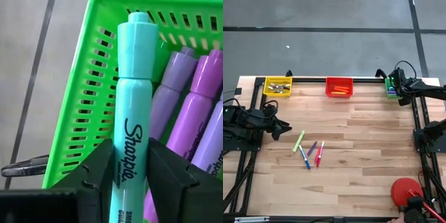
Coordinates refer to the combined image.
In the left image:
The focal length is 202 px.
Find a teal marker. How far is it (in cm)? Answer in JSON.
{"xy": [130, 87], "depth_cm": 8.6}
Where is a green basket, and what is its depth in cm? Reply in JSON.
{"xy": [95, 93], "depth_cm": 14.5}
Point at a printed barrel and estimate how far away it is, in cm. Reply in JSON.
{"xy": [127, 139], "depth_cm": 9.0}
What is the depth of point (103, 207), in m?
0.07
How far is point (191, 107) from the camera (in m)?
0.13
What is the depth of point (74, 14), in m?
1.35
